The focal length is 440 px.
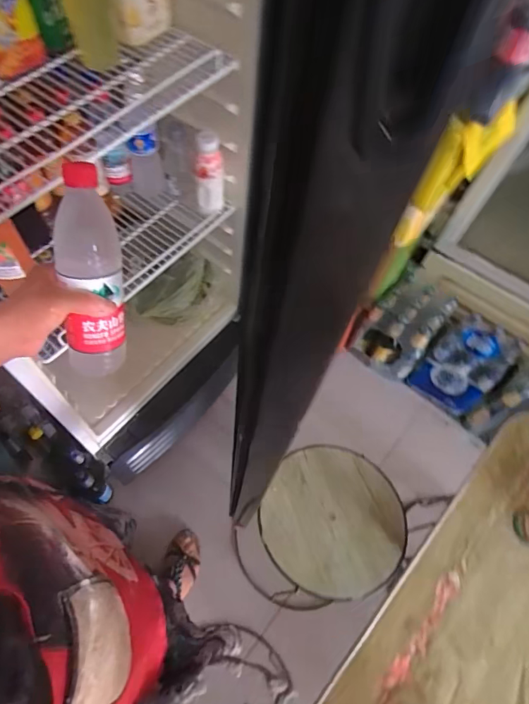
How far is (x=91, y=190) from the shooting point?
1.268 ft

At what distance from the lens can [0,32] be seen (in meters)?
0.56

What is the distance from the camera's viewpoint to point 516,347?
1.46 meters

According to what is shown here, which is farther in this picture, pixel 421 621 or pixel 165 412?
pixel 165 412

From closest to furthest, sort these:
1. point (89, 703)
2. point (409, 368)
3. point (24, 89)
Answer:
point (89, 703), point (24, 89), point (409, 368)

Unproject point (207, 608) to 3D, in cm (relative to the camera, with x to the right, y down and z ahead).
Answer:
(-17.0, 71.7, 122.0)

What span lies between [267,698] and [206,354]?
81.1 cm

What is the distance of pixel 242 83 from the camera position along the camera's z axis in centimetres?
71.9

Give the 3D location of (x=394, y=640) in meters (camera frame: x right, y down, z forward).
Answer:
(0.148, 0.343, 0.551)

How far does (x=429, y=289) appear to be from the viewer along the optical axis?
1.48 metres

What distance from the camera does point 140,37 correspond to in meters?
0.67

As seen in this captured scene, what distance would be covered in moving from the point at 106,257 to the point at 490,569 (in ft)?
2.00

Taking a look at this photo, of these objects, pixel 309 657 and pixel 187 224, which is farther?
pixel 309 657

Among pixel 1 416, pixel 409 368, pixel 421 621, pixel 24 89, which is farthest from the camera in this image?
pixel 409 368

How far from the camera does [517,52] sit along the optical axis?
79.5cm

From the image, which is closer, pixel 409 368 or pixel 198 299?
pixel 198 299

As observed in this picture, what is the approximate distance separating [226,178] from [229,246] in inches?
8.65

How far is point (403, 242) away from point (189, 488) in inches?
37.08

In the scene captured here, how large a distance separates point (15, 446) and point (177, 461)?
1.719ft

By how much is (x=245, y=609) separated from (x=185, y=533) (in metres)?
0.26

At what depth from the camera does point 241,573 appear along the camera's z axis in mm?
1256

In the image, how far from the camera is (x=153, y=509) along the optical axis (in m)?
1.29

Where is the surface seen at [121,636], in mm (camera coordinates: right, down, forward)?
(-176, 343, 511)
